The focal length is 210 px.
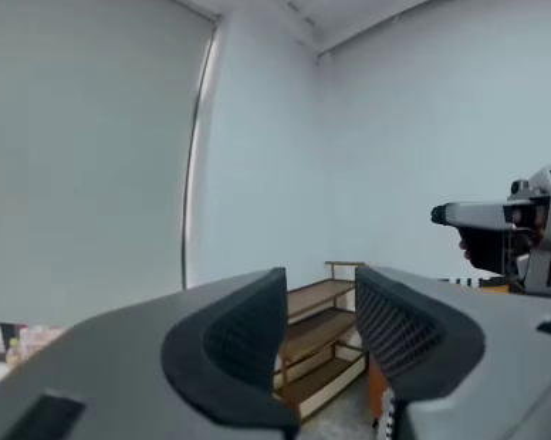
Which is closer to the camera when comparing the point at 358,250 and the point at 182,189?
the point at 182,189

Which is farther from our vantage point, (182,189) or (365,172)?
(365,172)

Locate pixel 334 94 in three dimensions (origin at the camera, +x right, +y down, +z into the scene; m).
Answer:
(0.519, -1.151, 1.696)

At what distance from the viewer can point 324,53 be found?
5.564 feet

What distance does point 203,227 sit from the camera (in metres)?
1.066

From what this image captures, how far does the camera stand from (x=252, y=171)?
125.3 centimetres

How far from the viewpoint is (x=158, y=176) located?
1.094m

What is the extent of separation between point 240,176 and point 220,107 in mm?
411

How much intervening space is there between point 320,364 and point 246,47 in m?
2.310

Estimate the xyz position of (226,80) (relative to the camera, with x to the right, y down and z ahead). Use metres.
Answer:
(-0.325, -0.809, 1.114)

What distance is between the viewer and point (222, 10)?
3.750 feet

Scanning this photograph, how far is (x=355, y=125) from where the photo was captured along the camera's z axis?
1.562 meters

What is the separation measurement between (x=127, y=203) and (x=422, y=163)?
1.744 m

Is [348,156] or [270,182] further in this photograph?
[348,156]

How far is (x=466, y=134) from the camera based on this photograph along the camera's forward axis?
94.9cm

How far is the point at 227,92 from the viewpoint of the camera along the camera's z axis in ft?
3.693

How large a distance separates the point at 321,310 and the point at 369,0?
2587 mm

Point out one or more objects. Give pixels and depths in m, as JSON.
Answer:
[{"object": "wooden shelf", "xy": [311, 335], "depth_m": 1.214}]
